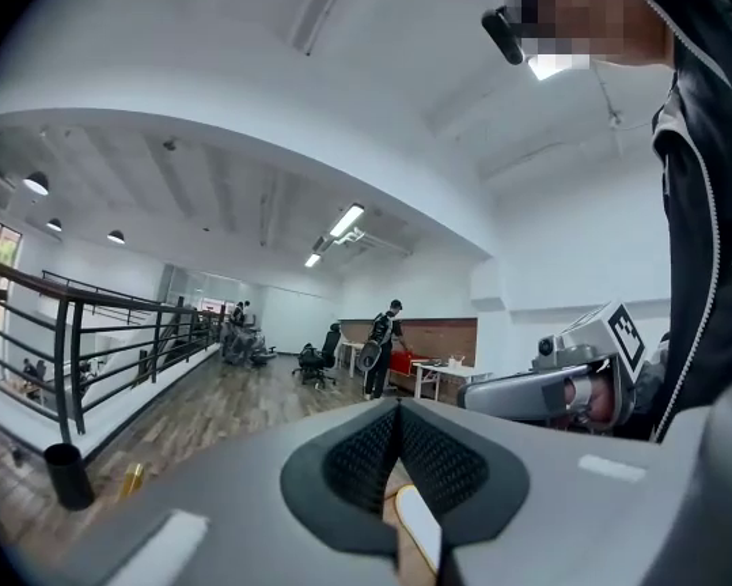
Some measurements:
(1) Find the distance between the point at <361, 174> and the camera. A rough figure will do.
Solution: 1.4m.
(2) From the point at <550, 166>, how far is the point at <444, 362>? A rough figure will do.
Solution: 2.9m.
(3) depth of the point at <444, 362>
A rough figure will do.
Solution: 2.6m.
(4) Camera-to-point at <319, 358> range? A rough figure will do.
Solution: 3.8m.
(5) Estimate the true distance between the point at <361, 174> and the point at <319, 358>. A rough figure will do.
Solution: 3.3m.
(6) Guess how far the point at <314, 373> is from the lens. A rough figure will do.
Solution: 4.1m.
